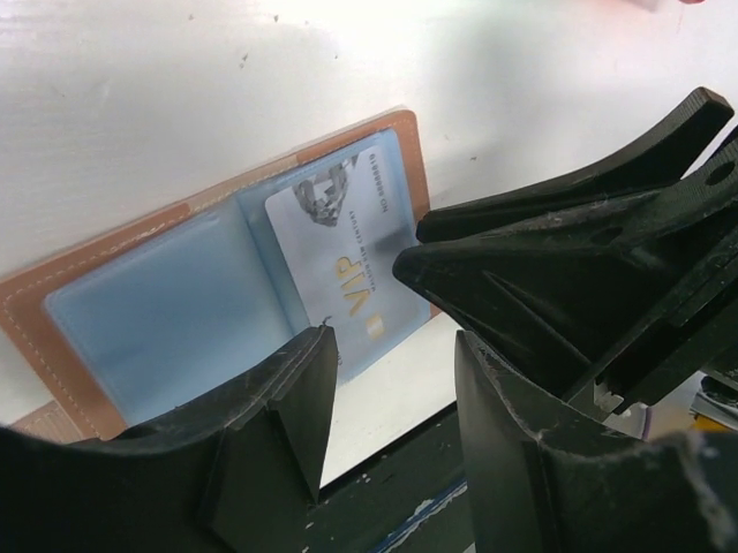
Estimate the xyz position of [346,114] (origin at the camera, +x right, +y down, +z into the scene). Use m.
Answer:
(-0.008, -0.062, 0.194)

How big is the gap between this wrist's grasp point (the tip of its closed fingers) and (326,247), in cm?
6.3

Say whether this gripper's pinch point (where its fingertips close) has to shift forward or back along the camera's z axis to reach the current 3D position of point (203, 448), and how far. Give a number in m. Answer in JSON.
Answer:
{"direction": "back", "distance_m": 0.086}

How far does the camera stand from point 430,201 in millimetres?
236

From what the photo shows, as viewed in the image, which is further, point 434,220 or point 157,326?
point 434,220

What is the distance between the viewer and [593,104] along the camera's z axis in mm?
304

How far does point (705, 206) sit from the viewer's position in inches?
4.90

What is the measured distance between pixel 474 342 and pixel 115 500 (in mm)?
92

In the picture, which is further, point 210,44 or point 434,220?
point 434,220

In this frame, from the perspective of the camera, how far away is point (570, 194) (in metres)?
0.186

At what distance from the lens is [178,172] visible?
161 mm

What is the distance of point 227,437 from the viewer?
0.232 feet

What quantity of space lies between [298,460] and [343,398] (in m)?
0.135

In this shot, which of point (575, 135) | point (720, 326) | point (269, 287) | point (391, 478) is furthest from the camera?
point (575, 135)

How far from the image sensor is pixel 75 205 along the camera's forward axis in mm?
147

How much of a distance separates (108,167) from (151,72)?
30 millimetres

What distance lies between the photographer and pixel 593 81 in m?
0.296

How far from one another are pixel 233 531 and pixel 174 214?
11.8cm

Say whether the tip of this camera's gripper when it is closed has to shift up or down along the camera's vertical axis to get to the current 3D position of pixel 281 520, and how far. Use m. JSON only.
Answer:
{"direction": "down", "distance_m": 0.026}

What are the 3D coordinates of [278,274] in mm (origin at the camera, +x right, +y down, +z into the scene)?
(-33, -1, 190)

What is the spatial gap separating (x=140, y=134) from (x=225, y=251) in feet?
0.148

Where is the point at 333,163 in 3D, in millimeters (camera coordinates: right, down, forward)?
(-13, -44, 195)

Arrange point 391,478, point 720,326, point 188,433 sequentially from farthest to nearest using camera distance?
point 391,478 > point 720,326 > point 188,433

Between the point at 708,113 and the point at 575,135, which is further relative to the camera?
the point at 575,135

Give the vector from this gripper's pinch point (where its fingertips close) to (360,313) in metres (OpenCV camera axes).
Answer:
(-0.011, -0.002, 0.071)

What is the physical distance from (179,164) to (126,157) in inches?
0.59

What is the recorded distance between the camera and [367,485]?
0.881 feet
